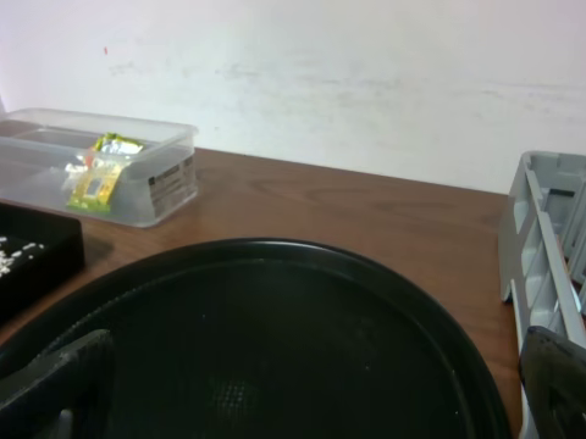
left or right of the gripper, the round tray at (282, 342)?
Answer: Left, I think.
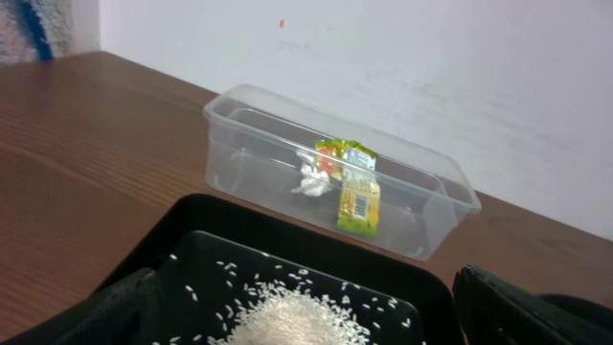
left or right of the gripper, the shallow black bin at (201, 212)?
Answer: Left, I think.
